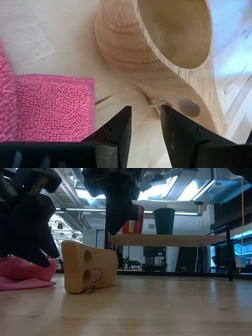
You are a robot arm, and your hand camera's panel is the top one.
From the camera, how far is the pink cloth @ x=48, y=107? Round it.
Around 11cm
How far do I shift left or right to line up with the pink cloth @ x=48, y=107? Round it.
Left by 7cm
